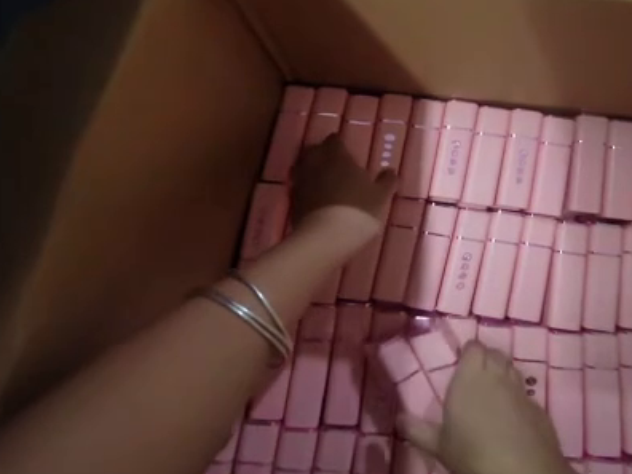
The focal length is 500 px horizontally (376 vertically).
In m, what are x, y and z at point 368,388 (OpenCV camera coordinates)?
(0.048, 0.158, 0.488)

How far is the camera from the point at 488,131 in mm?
423

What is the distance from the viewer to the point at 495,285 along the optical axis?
1.537 ft

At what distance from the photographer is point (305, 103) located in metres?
0.438

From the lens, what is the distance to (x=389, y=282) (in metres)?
0.479

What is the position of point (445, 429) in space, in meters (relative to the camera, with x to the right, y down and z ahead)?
(0.089, 0.161, 0.391)

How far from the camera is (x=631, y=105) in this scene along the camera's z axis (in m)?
0.366

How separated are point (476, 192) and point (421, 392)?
0.209 m

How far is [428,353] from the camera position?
44.7 centimetres

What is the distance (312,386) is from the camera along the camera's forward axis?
492mm

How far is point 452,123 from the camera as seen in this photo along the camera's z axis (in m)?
0.426

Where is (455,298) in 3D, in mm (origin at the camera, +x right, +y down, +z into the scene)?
(125, 70, 474)

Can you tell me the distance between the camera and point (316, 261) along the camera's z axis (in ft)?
1.020

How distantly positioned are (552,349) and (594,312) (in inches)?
2.23
